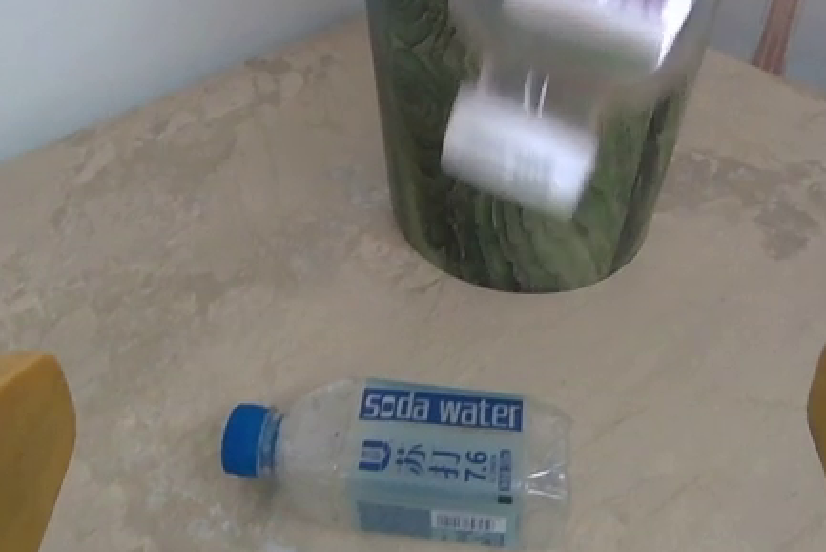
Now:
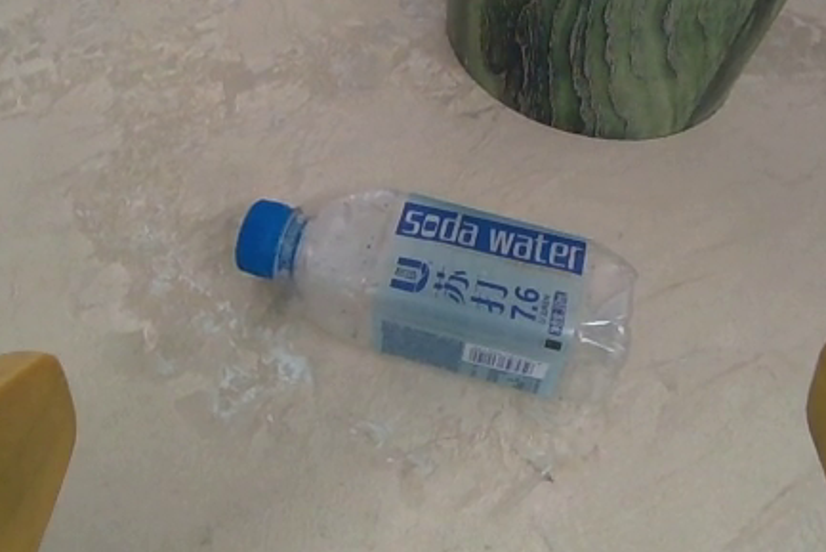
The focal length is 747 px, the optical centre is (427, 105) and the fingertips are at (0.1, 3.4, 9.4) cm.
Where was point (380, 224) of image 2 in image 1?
[344, 412]
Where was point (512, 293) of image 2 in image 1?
[463, 458]
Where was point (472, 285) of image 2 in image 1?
[428, 456]
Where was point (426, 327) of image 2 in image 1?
[395, 502]
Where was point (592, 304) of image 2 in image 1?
[534, 457]
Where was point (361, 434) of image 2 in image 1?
out of view
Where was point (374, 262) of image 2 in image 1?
[342, 448]
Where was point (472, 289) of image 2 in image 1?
[429, 460]
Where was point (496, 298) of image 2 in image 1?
[451, 465]
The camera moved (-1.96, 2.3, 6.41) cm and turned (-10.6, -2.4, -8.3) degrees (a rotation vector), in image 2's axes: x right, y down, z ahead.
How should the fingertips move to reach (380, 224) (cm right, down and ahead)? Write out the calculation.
Same point in image 1: (344, 412)
Lens distortion: small
Corrected for the turn = (344, 412) rotated by (10.6, 2.4, 8.3) degrees = (348, 248)
Parallax in x = 348 - 380 = -32 px
Pixels from centre = 348 - 427 = -79 px
Depth = (focal length * move right - pixels from centre * move ahead) / parallax = (747 * (-1.96) - (-79) * 6.41) / (-32) = (-1464.12 - (-506.39)) / (-32) = -957.73 / (-32) = 29.9 cm
Right of the camera = (x - centre x) * depth / focal length = (380 - 427) * 29.9 / 747 = -1.9 cm
Down from the camera = (y - centre y) * depth / focal length = (224 - 105) * 29.9 / 747 = 4.8 cm
Offset = (right, down, depth) - fingertips = (-1.9, 4.8, 29.9) - (0.1, 3.4, 9.4) = (-2.0, 1.4, 20.5) cm
Between the fingers? no
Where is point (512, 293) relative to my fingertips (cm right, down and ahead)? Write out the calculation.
Same point in image 1: (463, 458)
Lens distortion: small
Corrected for the turn = (463, 458) rotated by (10.6, 2.4, 8.3) degrees = (453, 305)
Parallax in x = 453 - 512 = -59 px
Pixels from centre = 453 - 427 = 26 px
Depth = (focal length * move right - pixels from centre * move ahead) / parallax = (747 * (-1.96) - 26 * 6.41) / (-59) = (-1464.12 - 166.66) / (-59) = -1630.78 / (-59) = 27.6 cm
Right of the camera = (x - centre x) * depth / focal length = (512 - 427) * 27.6 / 747 = 3.1 cm
Down from the camera = (y - centre y) * depth / focal length = (293 - 105) * 27.6 / 747 = 6.9 cm
Offset = (right, down, depth) - fingertips = (3.1, 6.9, 27.6) - (0.1, 3.4, 9.4) = (3.0, 3.5, 18.2) cm
Between the fingers? no
